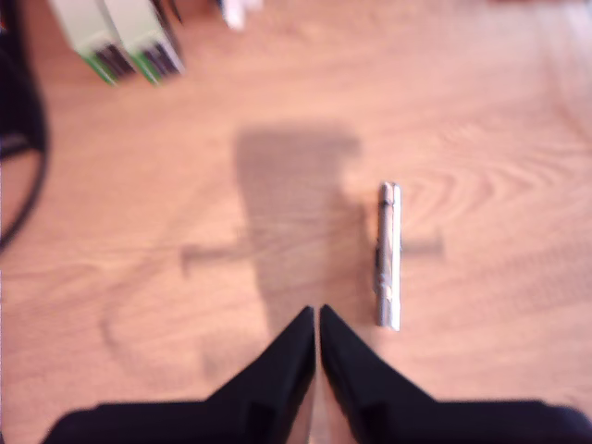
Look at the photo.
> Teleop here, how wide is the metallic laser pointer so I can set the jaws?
To grasp the metallic laser pointer, the gripper must open about 1.8 centimeters.
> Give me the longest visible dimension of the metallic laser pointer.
The physical length of the metallic laser pointer comes to roughly 11.4 centimeters.
